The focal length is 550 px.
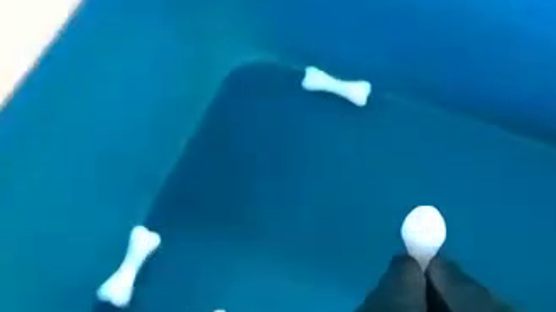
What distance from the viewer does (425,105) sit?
19.3 cm

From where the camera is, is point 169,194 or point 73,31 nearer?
point 73,31

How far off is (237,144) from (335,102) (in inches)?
1.52

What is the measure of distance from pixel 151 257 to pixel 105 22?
0.243ft

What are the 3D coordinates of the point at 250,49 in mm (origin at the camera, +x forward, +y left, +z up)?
(208, 9, 39)

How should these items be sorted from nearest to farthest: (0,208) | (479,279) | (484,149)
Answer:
1. (0,208)
2. (479,279)
3. (484,149)

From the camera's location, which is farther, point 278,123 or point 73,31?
point 278,123

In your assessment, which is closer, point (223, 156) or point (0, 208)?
point (0, 208)

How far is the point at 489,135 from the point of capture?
18.7cm

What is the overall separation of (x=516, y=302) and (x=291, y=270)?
7.2cm

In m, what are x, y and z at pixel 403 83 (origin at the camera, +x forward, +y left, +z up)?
(0.189, -0.044, 0.025)

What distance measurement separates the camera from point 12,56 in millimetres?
233

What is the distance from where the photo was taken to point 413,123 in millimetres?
194

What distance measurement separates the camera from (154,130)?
0.18m

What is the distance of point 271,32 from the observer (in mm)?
197

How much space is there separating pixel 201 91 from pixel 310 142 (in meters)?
0.04

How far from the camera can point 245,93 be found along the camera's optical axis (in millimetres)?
210

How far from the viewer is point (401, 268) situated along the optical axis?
95mm

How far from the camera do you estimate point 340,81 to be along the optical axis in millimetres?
203

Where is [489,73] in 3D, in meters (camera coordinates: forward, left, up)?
(0.166, -0.067, 0.026)

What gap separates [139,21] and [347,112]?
0.08 metres

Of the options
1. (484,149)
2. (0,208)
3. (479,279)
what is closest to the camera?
(0,208)
